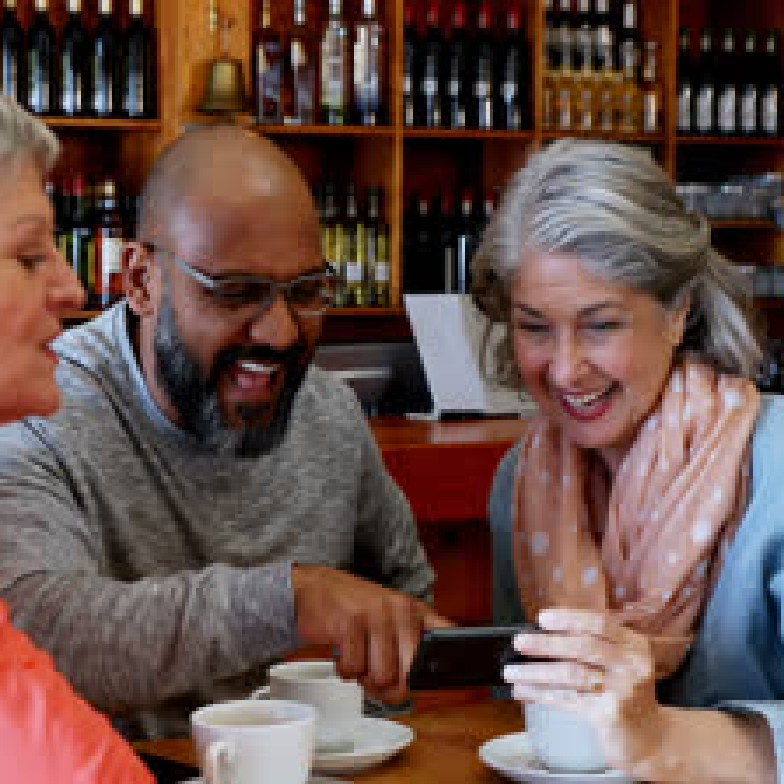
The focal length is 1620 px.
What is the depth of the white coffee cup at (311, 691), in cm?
140.9
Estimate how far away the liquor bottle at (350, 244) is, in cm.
510.5
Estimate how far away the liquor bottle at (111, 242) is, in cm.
482.0
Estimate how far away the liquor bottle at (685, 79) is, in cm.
557.0
